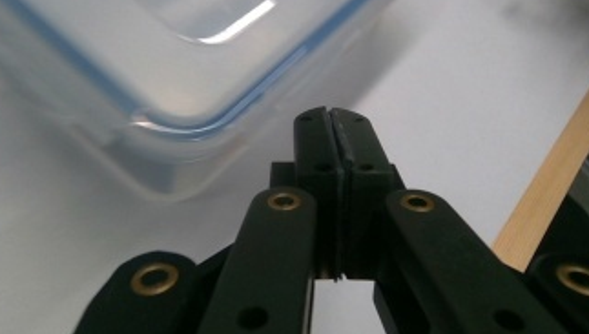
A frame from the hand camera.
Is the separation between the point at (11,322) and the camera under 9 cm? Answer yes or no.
No.

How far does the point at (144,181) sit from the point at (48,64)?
6.7 cm.

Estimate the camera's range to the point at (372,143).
9.9 cm.

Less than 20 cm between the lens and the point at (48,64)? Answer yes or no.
Yes.

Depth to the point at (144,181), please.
15.7 cm.

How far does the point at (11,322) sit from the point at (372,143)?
12.5 cm.

